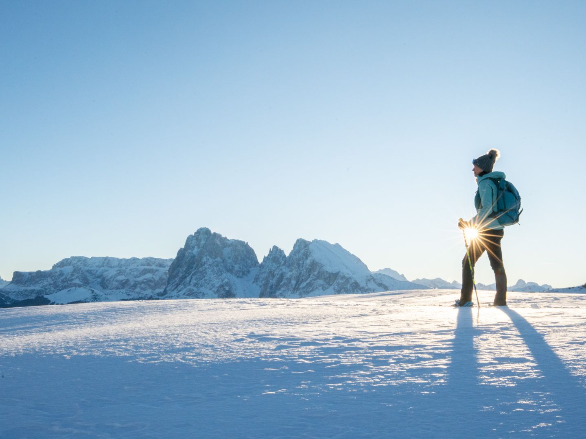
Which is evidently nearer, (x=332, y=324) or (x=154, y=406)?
(x=154, y=406)

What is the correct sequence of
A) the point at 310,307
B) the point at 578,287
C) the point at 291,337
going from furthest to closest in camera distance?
1. the point at 578,287
2. the point at 310,307
3. the point at 291,337

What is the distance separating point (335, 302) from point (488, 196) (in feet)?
12.2

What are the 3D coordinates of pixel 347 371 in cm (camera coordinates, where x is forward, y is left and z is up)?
(276, -34, -93)

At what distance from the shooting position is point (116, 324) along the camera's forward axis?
6.31 m

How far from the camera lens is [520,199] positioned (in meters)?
7.49

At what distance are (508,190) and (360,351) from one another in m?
5.32

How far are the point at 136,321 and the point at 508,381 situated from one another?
551 cm

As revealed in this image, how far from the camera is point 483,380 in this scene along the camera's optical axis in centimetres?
237

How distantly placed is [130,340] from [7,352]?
1039 millimetres

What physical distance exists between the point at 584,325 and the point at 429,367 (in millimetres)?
2211

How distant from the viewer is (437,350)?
323 cm

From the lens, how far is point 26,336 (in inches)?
214

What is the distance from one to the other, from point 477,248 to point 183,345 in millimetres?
5630

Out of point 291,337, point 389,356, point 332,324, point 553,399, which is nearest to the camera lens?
point 553,399

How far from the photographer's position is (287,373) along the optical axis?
2.79 m

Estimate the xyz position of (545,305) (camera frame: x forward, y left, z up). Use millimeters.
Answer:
(7463, -4268, -1463)

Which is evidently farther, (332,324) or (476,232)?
(476,232)

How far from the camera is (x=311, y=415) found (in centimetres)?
201

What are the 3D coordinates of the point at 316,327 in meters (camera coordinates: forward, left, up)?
(4.83, -0.26, -1.16)

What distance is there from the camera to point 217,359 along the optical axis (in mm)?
3311

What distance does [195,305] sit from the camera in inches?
357

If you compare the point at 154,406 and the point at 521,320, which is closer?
the point at 154,406
